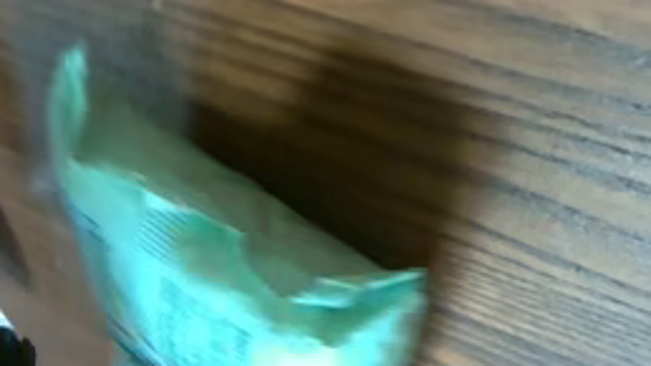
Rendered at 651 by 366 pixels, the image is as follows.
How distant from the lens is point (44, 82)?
0.199m

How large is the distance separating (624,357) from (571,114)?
0.152 feet

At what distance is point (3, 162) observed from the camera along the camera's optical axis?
23.4 cm

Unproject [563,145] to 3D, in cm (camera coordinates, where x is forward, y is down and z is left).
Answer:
(11.8, -0.5, -3.6)

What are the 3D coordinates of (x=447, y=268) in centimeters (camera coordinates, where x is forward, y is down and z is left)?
(14.9, 1.5, -2.3)

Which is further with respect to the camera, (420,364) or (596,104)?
(420,364)

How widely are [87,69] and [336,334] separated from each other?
8.5cm

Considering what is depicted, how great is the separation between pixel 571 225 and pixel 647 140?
0.072 ft

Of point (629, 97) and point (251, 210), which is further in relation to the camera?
point (251, 210)

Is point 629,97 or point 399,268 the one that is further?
point 399,268

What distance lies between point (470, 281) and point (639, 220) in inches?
1.51

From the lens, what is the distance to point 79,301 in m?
0.253

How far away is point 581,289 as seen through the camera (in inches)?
5.21

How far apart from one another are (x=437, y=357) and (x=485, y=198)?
45 millimetres

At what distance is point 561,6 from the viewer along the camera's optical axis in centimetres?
10.6

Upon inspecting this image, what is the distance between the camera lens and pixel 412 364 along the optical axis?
172mm

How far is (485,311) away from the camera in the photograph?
14.9cm

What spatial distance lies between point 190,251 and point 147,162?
0.020 metres

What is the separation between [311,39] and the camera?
0.138 metres

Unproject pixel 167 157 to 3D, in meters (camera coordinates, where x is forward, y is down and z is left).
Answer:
(0.166, -0.005, 0.029)

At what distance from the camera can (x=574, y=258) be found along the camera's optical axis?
12.9cm
